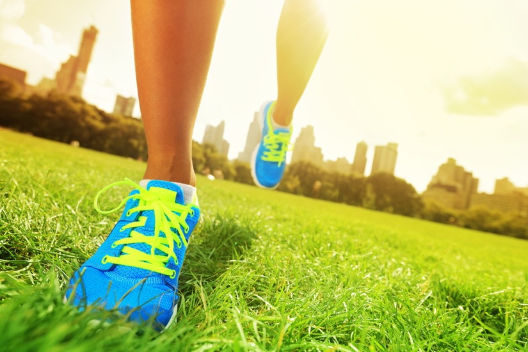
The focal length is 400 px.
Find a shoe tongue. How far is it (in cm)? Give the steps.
Location: (169, 188)
Edges: (149, 181), (183, 197)
Span in pixels = sqrt((183 - 149)^2 + (197 - 181)^2) = 38 px
Physical span ≈ 4.2 cm
Depth = focal length * physical span / span in pixels = 400 * 4.2 / 38 = 44.2 cm
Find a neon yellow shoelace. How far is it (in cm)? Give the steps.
Location: (161, 224)
Edges: (150, 189), (152, 271)
Span in pixels = sqrt((152 - 150)^2 + (271 - 189)^2) = 82 px
Physical span ≈ 8.9 cm
Depth = focal length * physical span / span in pixels = 400 * 8.9 / 82 = 43.4 cm
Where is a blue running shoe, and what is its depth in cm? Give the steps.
Location: (139, 256)
Edges: (113, 310), (173, 184)
Span in pixels = sqrt((173 - 113)^2 + (310 - 184)^2) = 140 px
Physical span ≈ 14.2 cm
Depth = focal length * physical span / span in pixels = 400 * 14.2 / 140 = 40.6 cm
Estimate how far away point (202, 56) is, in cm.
46.7
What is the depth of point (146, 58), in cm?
44.8
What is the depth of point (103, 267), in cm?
38.2
